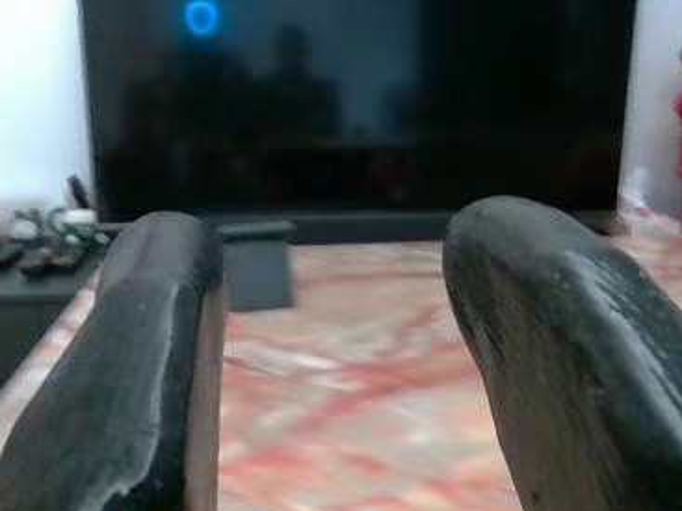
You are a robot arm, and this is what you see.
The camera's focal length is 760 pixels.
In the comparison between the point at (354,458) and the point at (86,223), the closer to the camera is the point at (354,458).
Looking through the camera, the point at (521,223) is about 9 centimeters away.
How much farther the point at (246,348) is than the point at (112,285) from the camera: 52 centimeters.
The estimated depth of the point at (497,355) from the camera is 9 centimeters.
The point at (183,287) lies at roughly 7 centimeters from the camera.
